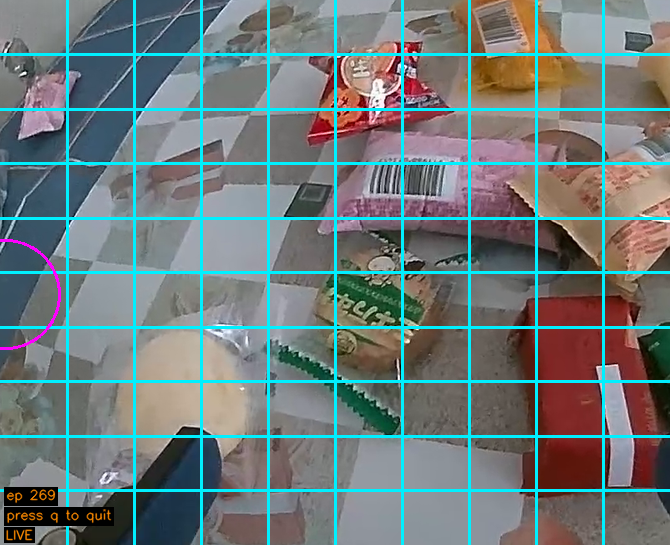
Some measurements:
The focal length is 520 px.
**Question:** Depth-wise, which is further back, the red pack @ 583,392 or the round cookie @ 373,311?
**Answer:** The farther one is the round cookie.

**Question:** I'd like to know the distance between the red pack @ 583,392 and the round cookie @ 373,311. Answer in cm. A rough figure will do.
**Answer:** About 9 cm, straight-line.

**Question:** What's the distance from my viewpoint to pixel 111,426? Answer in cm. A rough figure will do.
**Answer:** It's about 23 cm away.

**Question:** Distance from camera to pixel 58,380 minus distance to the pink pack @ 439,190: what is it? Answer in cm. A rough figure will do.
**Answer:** About 5 cm.

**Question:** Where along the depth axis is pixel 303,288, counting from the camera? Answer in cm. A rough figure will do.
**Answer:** 24 cm.

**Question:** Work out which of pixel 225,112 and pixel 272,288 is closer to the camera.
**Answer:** Pretty sure it's pixel 272,288.

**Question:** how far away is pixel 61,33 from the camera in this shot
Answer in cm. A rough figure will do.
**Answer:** Pixel 61,33 sits about 74 cm away.

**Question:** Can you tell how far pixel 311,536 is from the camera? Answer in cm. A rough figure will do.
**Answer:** 18 cm, roughly.

